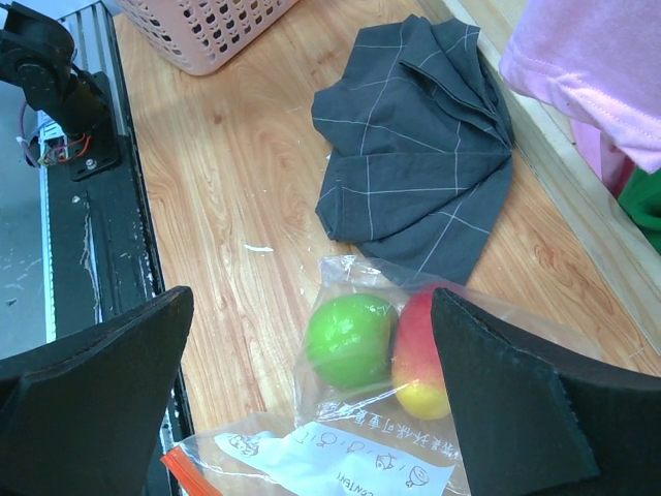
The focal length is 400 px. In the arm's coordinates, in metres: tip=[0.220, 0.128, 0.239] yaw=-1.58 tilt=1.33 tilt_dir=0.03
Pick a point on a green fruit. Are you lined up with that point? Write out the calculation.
Green fruit: pixel (347, 340)
Where the gripper would land if it went straight down: (355, 371)
Error right in the picture: about -0.004 m
Error up in the picture: about 0.021 m
Picture right, in the arm's axes = (cos(yaw), sin(yaw)) = (cos(-1.58), sin(-1.58)) = (-0.009, -1.000)
Picture up, in the arm's axes = (-sin(yaw), cos(yaw)) = (1.000, -0.009)
Move = error right * picture right + error up * picture up = -0.004 * (-0.009, -1.000) + 0.021 * (1.000, -0.009) = (0.021, 0.004) m
Goal = tip + move = (0.220, 0.128) + (0.021, 0.004) = (0.241, 0.132) m
Length of the move = sqrt(0.021^2 + 0.004^2) = 0.021 m
Lined up (within 0.02 m)? 0.021 >= 0.02, so no
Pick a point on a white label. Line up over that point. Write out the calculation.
White label: pixel (324, 460)
Where the gripper would land if it went straight down: (355, 371)
Error right in the picture: about -0.012 m
Error up in the picture: about -0.057 m
Picture right, in the arm's axes = (cos(yaw), sin(yaw)) = (cos(-1.58), sin(-1.58)) = (-0.009, -1.000)
Picture up, in the arm's axes = (-sin(yaw), cos(yaw)) = (1.000, -0.009)
Move = error right * picture right + error up * picture up = -0.012 * (-0.009, -1.000) + (-0.057) * (1.000, -0.009) = (-0.057, 0.013) m
Goal = tip + move = (0.220, 0.128) + (-0.057, 0.013) = (0.163, 0.141) m
Length of the move = sqrt((-0.057)^2 + 0.013^2) = 0.058 m
Lined up before the move (within 0.02 m)? 0.058 >= 0.02, so no
